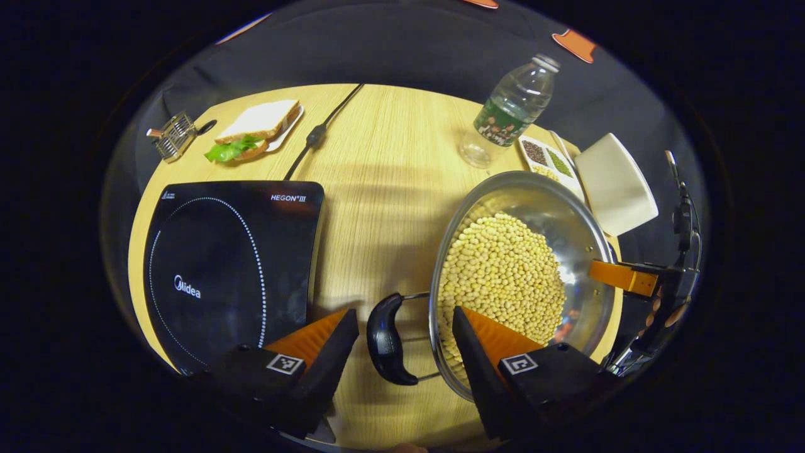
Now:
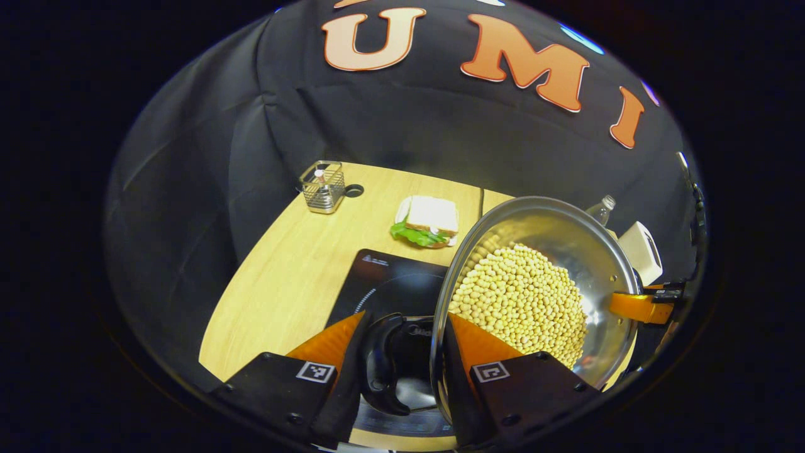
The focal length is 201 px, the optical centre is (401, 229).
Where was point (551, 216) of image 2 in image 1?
moved
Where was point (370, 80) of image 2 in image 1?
out of view
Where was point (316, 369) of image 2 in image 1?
on the gripper
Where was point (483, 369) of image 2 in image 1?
on the gripper
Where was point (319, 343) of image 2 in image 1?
on the gripper
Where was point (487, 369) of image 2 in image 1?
on the gripper
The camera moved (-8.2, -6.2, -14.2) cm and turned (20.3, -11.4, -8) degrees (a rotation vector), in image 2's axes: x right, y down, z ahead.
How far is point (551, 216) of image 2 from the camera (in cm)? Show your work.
Same point in image 1: it moved, so can't triangulate
Estimated depth ≈ 16.6 cm
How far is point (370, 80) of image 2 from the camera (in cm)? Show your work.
Same point in image 1: out of view, so can't triangulate
Estimated depth ≈ 34.6 cm
